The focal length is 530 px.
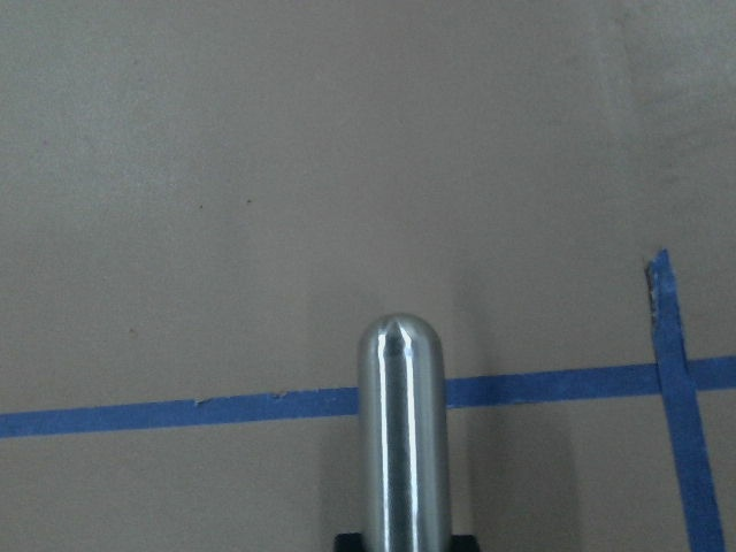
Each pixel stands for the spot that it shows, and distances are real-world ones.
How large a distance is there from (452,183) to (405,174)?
1.8 centimetres

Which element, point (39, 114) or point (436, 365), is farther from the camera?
point (39, 114)

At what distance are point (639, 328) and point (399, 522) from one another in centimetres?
9.9

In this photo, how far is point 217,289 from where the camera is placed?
0.211 m

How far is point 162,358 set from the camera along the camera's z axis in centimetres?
21.1

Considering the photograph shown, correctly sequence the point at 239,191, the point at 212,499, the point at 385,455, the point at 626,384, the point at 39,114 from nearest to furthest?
the point at 385,455 < the point at 626,384 < the point at 212,499 < the point at 239,191 < the point at 39,114

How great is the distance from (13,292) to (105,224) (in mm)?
52

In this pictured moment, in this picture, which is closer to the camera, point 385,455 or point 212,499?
point 385,455

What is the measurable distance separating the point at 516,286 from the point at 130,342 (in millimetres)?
152

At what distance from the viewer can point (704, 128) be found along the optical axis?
0.181 metres

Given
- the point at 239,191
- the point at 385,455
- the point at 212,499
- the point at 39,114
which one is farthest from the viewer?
the point at 39,114

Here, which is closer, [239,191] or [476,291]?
[476,291]

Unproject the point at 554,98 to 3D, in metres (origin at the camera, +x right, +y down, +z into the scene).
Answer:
(0.068, -0.066, 0.195)

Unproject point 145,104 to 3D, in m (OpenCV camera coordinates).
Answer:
(-0.099, -0.077, 0.236)

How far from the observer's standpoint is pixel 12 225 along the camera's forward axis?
0.789 feet

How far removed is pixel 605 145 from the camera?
0.188 m

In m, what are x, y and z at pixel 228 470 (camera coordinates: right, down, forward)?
(-0.051, 0.070, 0.196)

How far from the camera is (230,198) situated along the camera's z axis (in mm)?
217

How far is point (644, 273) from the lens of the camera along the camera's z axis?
177 mm

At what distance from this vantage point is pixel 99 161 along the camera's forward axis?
236mm

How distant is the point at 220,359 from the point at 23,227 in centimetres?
11.7

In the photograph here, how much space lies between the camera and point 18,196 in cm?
24.3

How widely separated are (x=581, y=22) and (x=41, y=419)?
26.2cm
